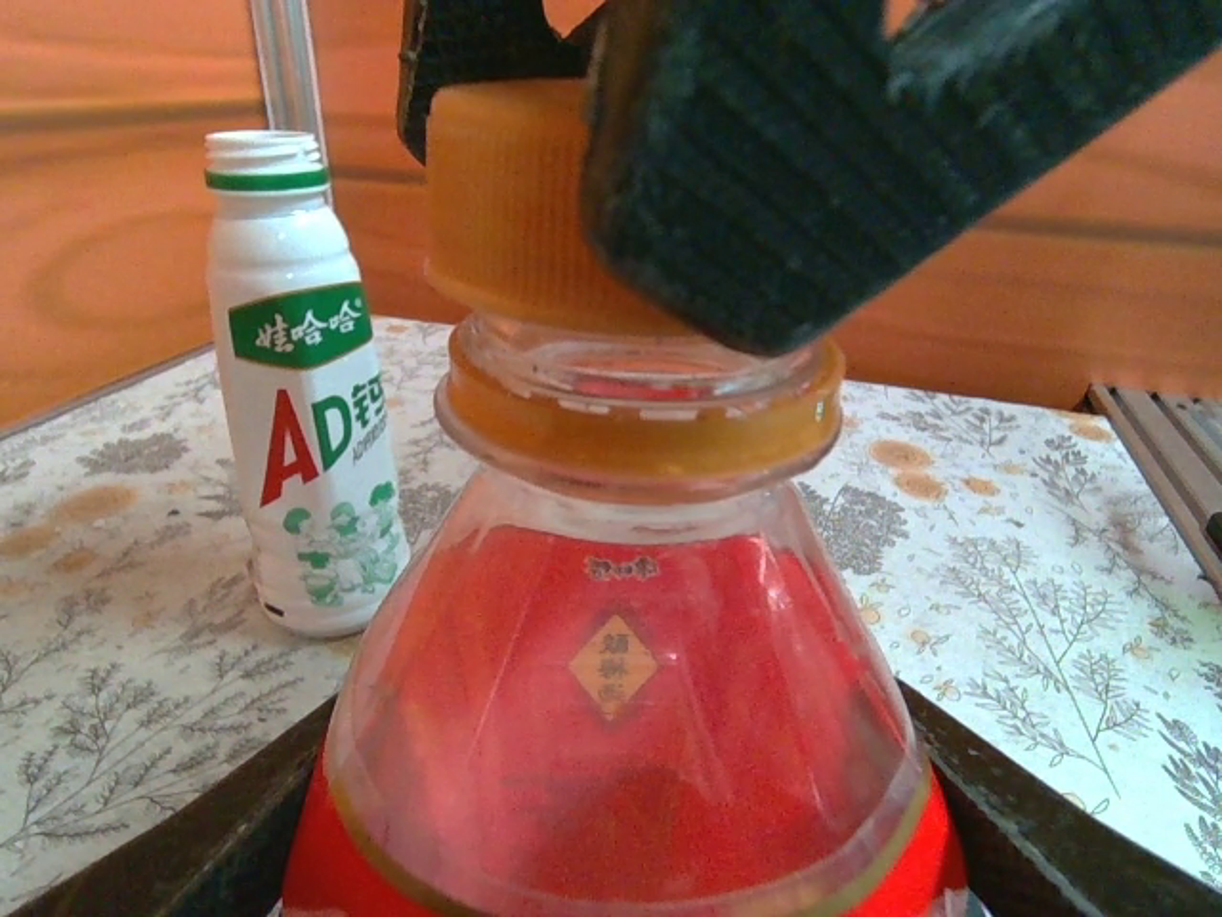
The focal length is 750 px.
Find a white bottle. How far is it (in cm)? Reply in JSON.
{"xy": [291, 310], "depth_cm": 25.9}
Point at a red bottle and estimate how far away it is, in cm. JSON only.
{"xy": [621, 698], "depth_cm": 6.5}
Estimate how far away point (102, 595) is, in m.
0.344
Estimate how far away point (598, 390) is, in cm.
6.4
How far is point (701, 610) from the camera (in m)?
0.067
